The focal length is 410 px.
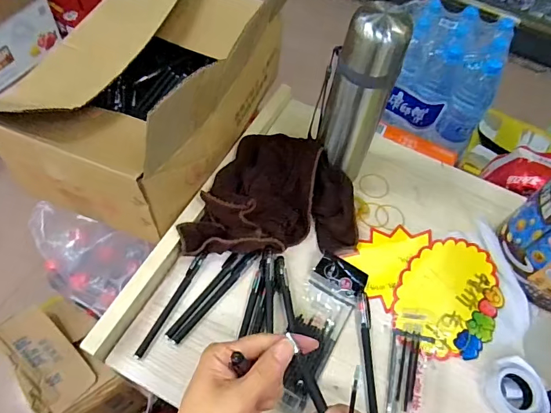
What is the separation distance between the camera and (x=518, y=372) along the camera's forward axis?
0.440 meters

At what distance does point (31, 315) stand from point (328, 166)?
24.36 inches

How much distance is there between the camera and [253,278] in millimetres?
487

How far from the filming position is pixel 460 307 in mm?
486

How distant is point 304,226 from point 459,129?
635 millimetres

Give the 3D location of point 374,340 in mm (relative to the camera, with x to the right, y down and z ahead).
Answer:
(111, 150, 464)

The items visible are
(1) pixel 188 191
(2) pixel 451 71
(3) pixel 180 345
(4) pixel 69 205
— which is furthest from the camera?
(2) pixel 451 71

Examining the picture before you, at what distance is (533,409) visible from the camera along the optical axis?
42.4 cm

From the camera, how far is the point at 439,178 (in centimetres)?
58.3

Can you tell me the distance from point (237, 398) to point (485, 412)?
0.290 meters

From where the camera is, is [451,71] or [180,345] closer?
[180,345]

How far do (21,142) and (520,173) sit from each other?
778mm

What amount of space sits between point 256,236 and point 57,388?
0.550m

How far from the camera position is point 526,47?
1.767m

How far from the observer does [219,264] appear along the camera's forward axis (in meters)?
0.495

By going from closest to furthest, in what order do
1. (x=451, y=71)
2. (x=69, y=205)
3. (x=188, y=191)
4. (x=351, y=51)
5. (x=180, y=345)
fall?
(x=351, y=51) < (x=180, y=345) < (x=188, y=191) < (x=69, y=205) < (x=451, y=71)

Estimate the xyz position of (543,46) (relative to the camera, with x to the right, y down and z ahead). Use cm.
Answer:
(111.8, -66.8, 172.6)

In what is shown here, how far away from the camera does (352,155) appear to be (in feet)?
1.717

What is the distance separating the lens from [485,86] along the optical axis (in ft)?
2.930

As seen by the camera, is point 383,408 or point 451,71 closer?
point 383,408

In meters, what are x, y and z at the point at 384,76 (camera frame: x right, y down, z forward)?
(0.110, -0.132, 0.419)

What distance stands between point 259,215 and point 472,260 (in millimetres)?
272
